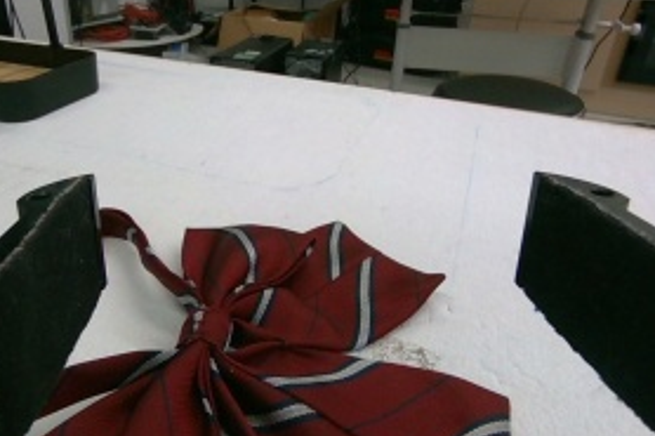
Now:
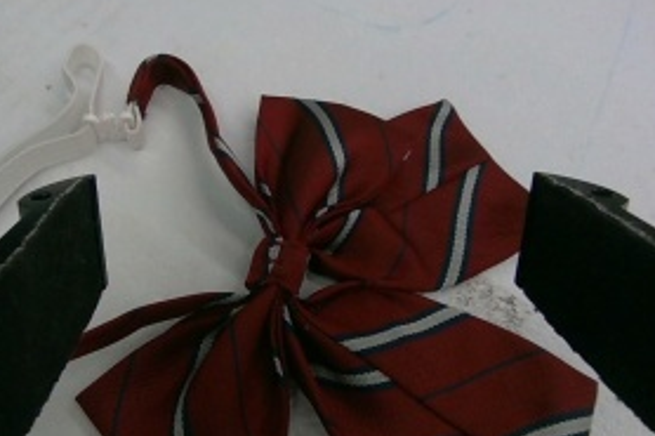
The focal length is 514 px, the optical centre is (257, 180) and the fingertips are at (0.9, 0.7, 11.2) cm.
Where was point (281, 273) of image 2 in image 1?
[206, 331]
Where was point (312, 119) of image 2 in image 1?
[228, 234]
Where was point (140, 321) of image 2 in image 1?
[79, 383]
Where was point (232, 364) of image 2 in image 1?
[163, 407]
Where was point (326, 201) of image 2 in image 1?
[243, 282]
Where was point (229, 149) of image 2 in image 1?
[159, 259]
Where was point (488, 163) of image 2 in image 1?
[379, 255]
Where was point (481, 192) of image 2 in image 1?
[376, 274]
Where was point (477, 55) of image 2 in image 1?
[360, 197]
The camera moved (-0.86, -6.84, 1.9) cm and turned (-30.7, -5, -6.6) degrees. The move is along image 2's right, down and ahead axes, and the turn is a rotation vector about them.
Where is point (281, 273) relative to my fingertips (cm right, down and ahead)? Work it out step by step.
Same point in image 1: (206, 331)
Lens distortion: small
Without the rotation = (206, 331) rotated by (30.7, 5, 6.6) degrees = (252, 45)
Disparity in y = 45 - 273 = -228 px
Pixels from centre = 45 - 180 = -135 px
Depth = (focal length * move down - pixels from centre * move ahead) / disparity = (514 * (-6.84) - (-135) * 1.9) / (-228) = (-3515.76 - (-256.5)) / (-228) = -3259.26 / (-228) = 14.3 cm
Right of the camera = (x - centre x) * depth / focal length = (281 - 257) * 14.3 / 514 = 0.7 cm
Down from the camera = (y - centre y) * depth / focal length = (273 - 180) * 14.3 / 514 = 2.6 cm
Offset = (right, down, depth) - fingertips = (0.7, 2.6, 14.3) - (0.9, 0.7, 11.2) = (-0.2, 1.9, 3.1) cm
Between the fingers? no
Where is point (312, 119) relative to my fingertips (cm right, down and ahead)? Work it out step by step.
Same point in image 1: (228, 234)
Lens distortion: small
Without the rotation = (228, 234) rotated by (30.7, 5, 6.6) degrees = (284, -57)
Disparity in y = -57 - 119 = -176 px
Pixels from centre = -57 - 180 = -237 px
Depth = (focal length * move down - pixels from centre * move ahead) / disparity = (514 * (-6.84) - (-237) * 1.9) / (-176) = (-3515.76 - (-450.3)) / (-176) = -3065.46 / (-176) = 17.4 cm
Right of the camera = (x - centre x) * depth / focal length = (312 - 257) * 17.4 / 514 = 1.9 cm
Down from the camera = (y - centre y) * depth / focal length = (119 - 180) * 17.4 / 514 = -2.1 cm
Offset = (right, down, depth) - fingertips = (1.9, -2.1, 17.4) - (0.9, 0.7, 11.2) = (1.0, -2.8, 6.2) cm
Between the fingers? no
